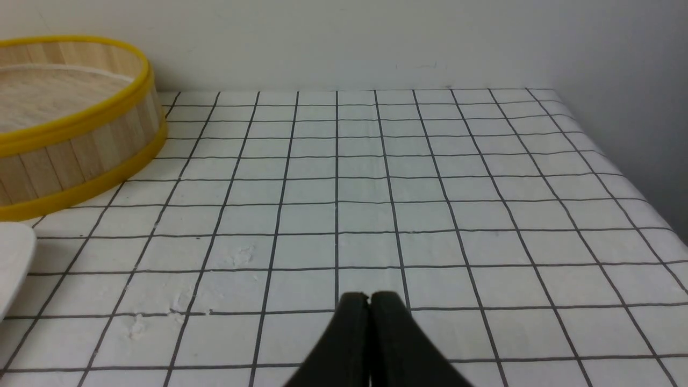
Depth of point column 515, row 109 from the viewer, in m? Format: JSON
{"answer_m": 0.550}
Point column 39, row 106 and point column 100, row 232: which is further from the camera? Format: JSON
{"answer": "point column 39, row 106"}
Compare the depth of point column 286, row 31 and point column 532, row 251. Which is farther? Format: JSON
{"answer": "point column 286, row 31"}
At what distance from the camera does point column 380, row 222 appear, in m? Format: JSON
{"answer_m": 0.382}
the depth at point column 93, row 359, in m? Format: JSON
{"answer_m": 0.275}
In the actual world, point column 380, row 222 is how far from point column 93, row 359, in m? Format: JSON
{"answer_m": 0.213}
